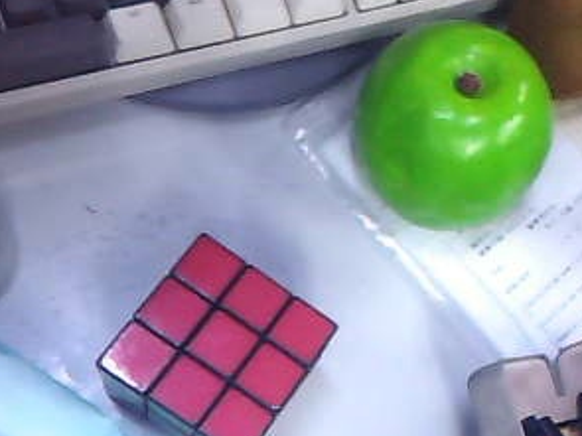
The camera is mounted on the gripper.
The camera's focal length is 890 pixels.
Q1. If I'm looking through this camera, how far away is point 367,373?
Options: 36 cm | 75 cm | 157 cm
A1. 36 cm

Q2. Which is nearer to us in this shot, point 58,421 or point 249,188?
Options: point 249,188 | point 58,421
A2. point 58,421

Q3. Does point 336,135 appear closer to the camera than point 517,91 in this picture?
Options: No | Yes
A3. No

Q4. Determine whether point 513,70 is positioned at a distance of less than 60 cm from the camera.
Options: Yes | No
A4. Yes

